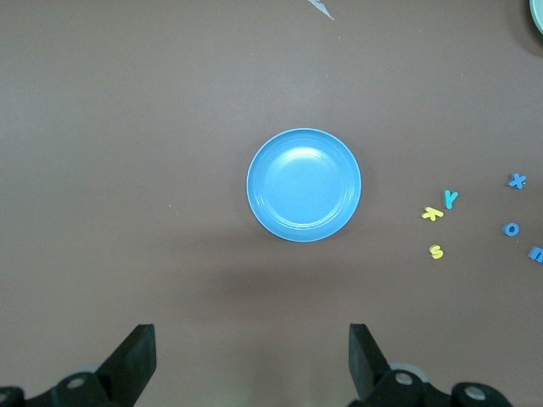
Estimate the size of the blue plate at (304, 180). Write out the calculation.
Physical size ≈ 19.6 cm
Edges: (247, 184), (361, 184)
Size in the image = 361 - 247 = 114 px
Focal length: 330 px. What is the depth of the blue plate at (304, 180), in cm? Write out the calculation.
Depth = focal length * physical size / size in the image = 330 * 19.6 / 114 = 56.7 cm
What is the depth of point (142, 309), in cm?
63.0
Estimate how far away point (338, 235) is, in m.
0.606
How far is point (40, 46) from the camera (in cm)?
55.9
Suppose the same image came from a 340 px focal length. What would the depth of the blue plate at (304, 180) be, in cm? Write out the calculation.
Depth = focal length * physical size / size in the image = 340 * 19.6 / 114 = 58.5 cm
